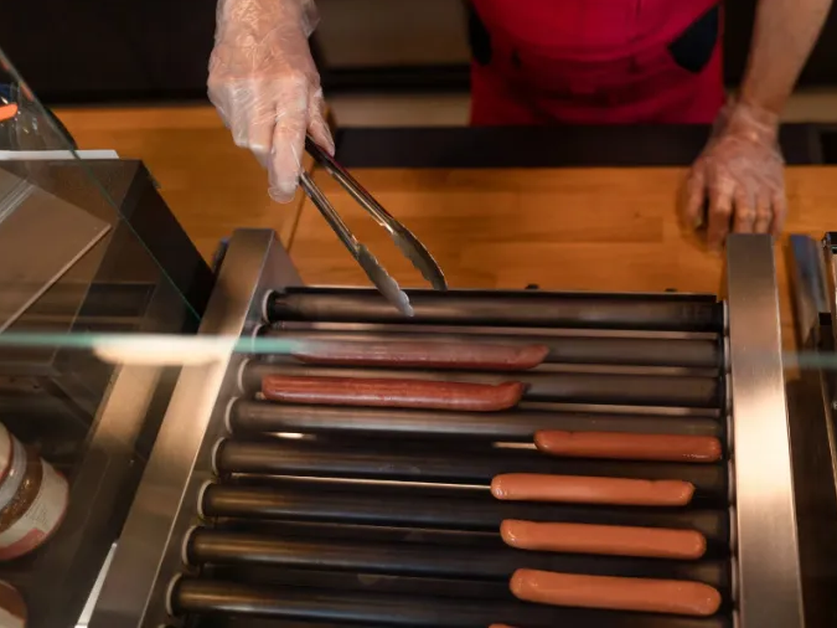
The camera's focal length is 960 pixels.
The estimated width of the metal tongs at (x=380, y=219) is 0.042 metres.
From where the picture was taken, the clear plastic glove at (x=738, y=176) is about 1.010 metres away.
The span of the clear plastic glove at (x=738, y=176) from edge to edge is 0.102 metres.
The maximum extent of the metal roller at (x=435, y=560) is roughly 0.382 metres.
The overall length of the sausage on roller at (x=391, y=392) works out to 0.196 metres.
